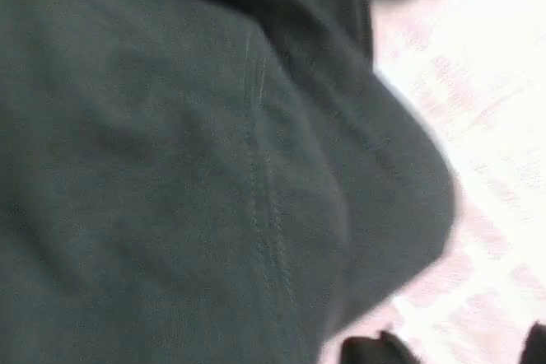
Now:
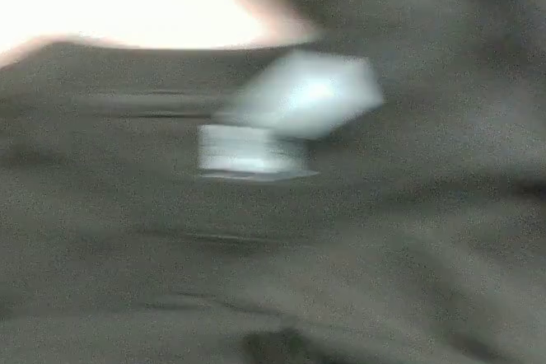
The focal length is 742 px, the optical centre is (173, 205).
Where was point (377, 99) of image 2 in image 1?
out of view
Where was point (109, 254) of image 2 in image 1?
out of view
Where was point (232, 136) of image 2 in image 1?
out of view
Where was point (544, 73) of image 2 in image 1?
out of view
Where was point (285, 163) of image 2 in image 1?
out of view
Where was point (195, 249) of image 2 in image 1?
out of view
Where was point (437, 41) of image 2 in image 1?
out of view
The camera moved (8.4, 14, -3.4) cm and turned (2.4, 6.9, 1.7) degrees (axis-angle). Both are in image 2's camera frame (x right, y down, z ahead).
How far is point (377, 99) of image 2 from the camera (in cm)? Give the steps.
Match in image 1: out of view, so can't triangulate
Depth ≈ 31.0 cm
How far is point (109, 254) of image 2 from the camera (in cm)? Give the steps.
Match in image 1: out of view, so can't triangulate
Depth ≈ 29.7 cm
